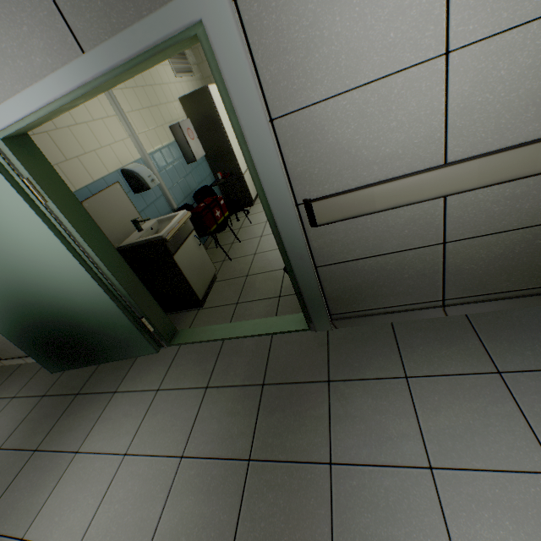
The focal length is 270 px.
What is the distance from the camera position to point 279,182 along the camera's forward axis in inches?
62.4

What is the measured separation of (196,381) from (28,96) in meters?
2.20

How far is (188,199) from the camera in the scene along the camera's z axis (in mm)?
4293

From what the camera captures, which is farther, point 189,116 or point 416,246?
point 189,116

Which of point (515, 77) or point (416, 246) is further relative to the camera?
point (416, 246)

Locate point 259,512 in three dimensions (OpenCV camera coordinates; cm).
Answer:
(-6, 129, 144)

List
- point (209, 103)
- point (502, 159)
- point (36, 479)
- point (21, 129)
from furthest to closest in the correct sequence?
point (209, 103) > point (36, 479) > point (21, 129) > point (502, 159)

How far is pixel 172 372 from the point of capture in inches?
98.2

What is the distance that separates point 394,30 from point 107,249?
93.8 inches

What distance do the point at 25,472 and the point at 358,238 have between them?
313 centimetres

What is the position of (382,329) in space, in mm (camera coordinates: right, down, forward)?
(870, 456, 2102)

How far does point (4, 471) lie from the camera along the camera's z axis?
7.32 ft

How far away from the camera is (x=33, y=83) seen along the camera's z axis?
4.90ft

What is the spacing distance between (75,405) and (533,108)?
3.90 metres

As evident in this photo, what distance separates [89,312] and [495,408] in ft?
10.00

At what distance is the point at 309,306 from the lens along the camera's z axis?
2139mm

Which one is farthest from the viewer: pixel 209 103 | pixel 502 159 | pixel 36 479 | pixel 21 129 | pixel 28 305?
pixel 209 103

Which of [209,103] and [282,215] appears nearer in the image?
[282,215]

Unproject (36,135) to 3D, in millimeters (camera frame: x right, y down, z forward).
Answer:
(-1978, -1141, 2289)

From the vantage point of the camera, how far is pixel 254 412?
1.91 metres

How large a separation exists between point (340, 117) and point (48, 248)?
2247 millimetres

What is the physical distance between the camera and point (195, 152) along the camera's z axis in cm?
438

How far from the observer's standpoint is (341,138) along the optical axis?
1.43 m
